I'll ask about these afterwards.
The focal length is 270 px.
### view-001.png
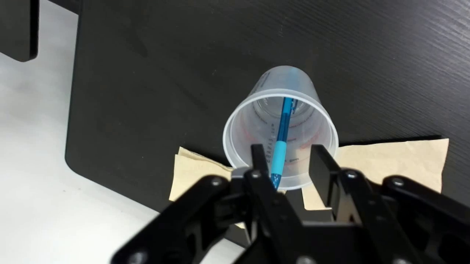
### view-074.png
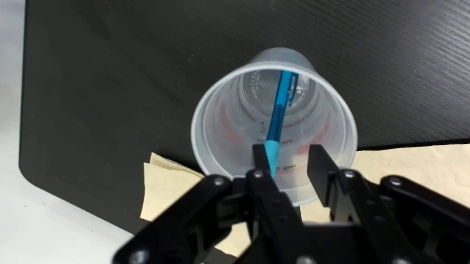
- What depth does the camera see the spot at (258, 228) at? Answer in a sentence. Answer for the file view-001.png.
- Looking through the camera, the spot at (258, 228) is about 100 mm away.
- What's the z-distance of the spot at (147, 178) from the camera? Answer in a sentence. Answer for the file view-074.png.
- The z-distance from the camera to the spot at (147, 178) is 331 mm.
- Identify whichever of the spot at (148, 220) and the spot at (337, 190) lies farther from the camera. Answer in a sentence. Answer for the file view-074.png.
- For the spot at (148, 220) versus the spot at (337, 190), the deeper object is the spot at (148, 220).
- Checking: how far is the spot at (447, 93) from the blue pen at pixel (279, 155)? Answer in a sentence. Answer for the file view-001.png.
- The vector from the spot at (447, 93) to the blue pen at pixel (279, 155) has a length of 205 mm.
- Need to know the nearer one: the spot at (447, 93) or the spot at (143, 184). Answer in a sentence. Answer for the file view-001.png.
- The nearer to the camera, of the spot at (447, 93) and the spot at (143, 184), is the spot at (447, 93).
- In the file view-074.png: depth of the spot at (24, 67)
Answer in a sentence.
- The spot at (24, 67) lies at roughly 295 mm from the camera.
